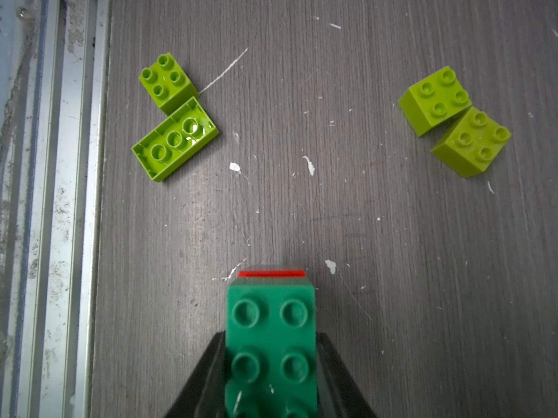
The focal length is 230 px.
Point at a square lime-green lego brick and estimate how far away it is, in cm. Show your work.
Position in the image: (435, 99)
Edges: (422, 80), (446, 120)
Size in the image = √((446 − 422)² + (120 − 80)²) = 47 px
Actual size ≈ 3.1 cm
Depth = focal length × actual size / size in the image = 230 × 3.1 / 47 = 15.2 cm
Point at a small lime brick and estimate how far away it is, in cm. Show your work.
Position in the image: (188, 129)
Edges: (143, 166), (206, 114)
Size in the image = √((206 − 143)² + (166 − 114)²) = 82 px
Actual size ≈ 6.4 cm
Depth = focal length × actual size / size in the image = 230 × 6.4 / 82 = 18.0 cm
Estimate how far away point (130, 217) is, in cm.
19.7
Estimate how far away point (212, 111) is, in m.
0.199
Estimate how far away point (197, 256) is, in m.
0.189
